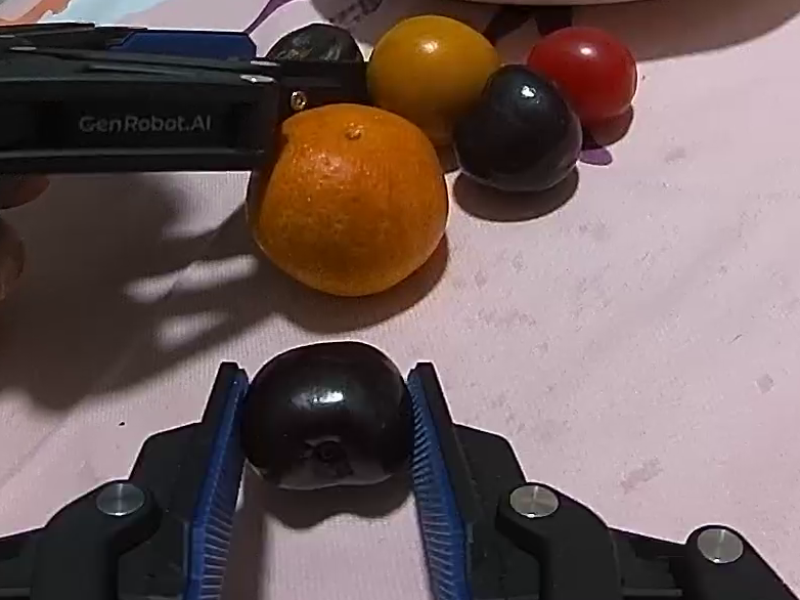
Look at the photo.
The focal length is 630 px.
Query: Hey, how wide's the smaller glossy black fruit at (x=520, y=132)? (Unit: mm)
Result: 28 mm
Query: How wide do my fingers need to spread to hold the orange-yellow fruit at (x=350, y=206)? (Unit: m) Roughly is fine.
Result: 0.04 m
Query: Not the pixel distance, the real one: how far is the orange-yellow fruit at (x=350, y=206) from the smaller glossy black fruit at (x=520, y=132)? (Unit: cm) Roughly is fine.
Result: 5 cm
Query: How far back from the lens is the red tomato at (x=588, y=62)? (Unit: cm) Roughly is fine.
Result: 15 cm
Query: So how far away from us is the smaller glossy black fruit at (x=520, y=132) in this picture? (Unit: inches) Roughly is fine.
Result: 6 in
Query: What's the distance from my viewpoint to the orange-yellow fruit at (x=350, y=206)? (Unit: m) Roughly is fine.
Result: 0.13 m
